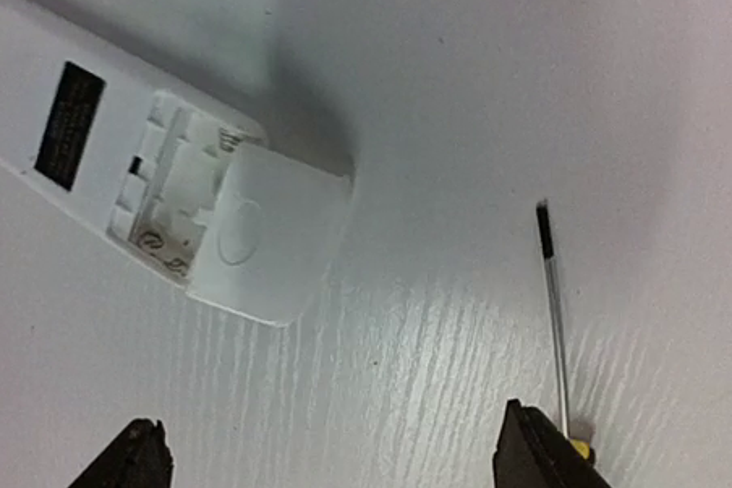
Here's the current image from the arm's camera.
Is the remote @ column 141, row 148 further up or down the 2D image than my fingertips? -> up
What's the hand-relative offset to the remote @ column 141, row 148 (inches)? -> left by 2.0 in, up by 1.0 in and forward by 3.0 in
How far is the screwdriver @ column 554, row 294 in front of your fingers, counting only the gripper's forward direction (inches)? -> approx. 2.1 in
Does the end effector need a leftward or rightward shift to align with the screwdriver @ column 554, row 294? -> right
